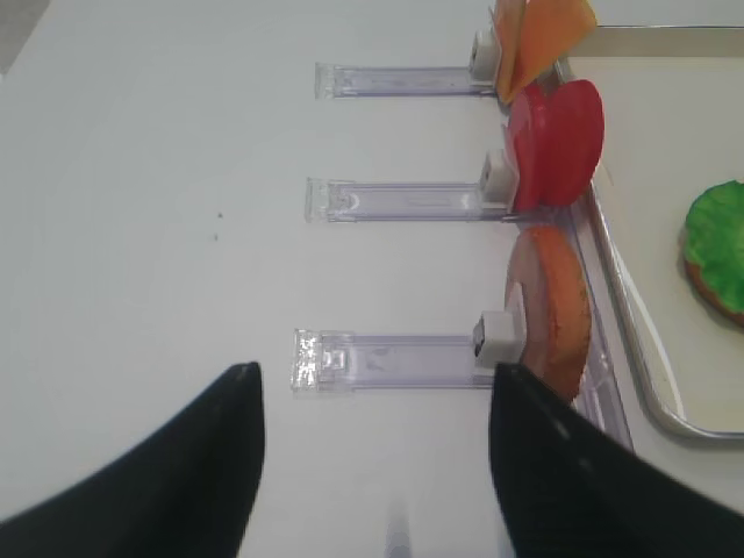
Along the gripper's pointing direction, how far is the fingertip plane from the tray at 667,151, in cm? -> ~33.4 centimetres
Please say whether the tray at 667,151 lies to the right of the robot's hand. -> yes
